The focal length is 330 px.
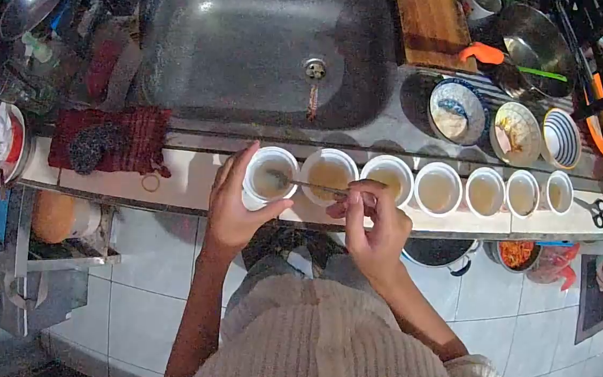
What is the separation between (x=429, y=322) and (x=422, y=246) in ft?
2.837

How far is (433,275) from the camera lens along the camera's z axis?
131.2cm

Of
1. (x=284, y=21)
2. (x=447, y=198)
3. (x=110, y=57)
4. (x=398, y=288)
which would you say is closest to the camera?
(x=398, y=288)

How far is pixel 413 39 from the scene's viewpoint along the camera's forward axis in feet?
1.566

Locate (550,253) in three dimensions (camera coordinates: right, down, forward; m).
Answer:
(1.238, 0.342, 1.267)

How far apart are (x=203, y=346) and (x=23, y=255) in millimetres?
731

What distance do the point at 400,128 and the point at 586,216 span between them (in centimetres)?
47.6

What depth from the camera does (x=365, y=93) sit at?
56.3cm

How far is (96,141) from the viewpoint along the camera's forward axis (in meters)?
0.469

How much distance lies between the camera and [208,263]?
366mm

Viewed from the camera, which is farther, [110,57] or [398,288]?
[110,57]

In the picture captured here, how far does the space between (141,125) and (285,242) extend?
0.895m

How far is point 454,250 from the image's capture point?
1.184 m

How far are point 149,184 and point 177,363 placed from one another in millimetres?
274

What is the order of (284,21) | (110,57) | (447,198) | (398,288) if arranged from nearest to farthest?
(398,288) → (447,198) → (110,57) → (284,21)

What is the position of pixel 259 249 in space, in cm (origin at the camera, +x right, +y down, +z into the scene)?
(-16.3, 23.9, 126.5)

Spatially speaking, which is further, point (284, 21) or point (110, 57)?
point (284, 21)

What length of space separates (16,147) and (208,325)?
46.0cm

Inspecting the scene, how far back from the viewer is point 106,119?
18.69 inches

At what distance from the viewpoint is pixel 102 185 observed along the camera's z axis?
1.545 feet

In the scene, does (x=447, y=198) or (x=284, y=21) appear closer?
(x=447, y=198)

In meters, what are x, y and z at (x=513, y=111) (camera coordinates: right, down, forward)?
(0.386, -0.130, 0.492)

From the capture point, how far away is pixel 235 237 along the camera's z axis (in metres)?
0.370
